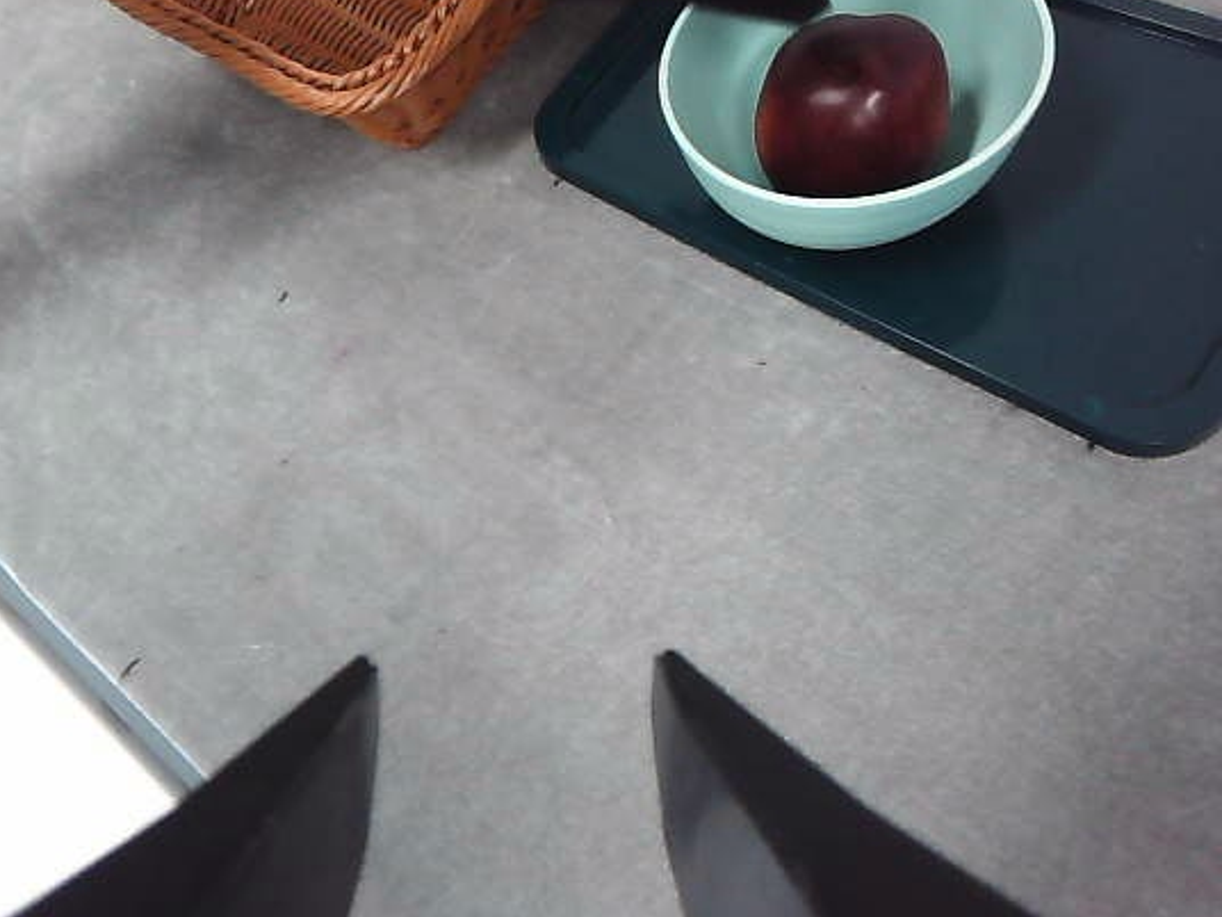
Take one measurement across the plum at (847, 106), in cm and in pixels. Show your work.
Actual span ≈ 5.9 cm
Edge pixels: (758, 106), (949, 106)
Span in pixels = 949 - 758 = 191 px
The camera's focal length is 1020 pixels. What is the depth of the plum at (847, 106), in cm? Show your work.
Depth = focal length * actual span / span in pixels = 1020 * 5.9 / 191 = 31.5 cm
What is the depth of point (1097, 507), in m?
0.307
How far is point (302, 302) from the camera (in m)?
0.422
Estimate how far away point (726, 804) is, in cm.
9.0
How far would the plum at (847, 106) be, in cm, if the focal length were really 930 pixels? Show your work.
Depth = focal length * actual span / span in pixels = 930 * 5.9 / 191 = 28.7 cm
